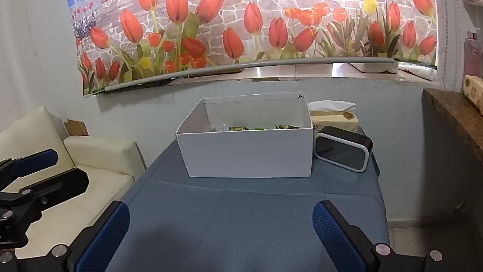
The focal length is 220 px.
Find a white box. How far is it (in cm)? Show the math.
Pixel: (275, 152)
Endpoints: (176, 136), (313, 134)
Span in pixels = √((313 - 176)² + (136 - 134)²) = 137 px
Actual span ≈ 28.0 cm
Distance from the camera = focal length · actual span / span in pixels = 220 · 28.0 / 137 = 45.0 cm
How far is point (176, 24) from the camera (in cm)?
65.3
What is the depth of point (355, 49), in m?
0.551
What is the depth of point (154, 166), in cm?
59.0
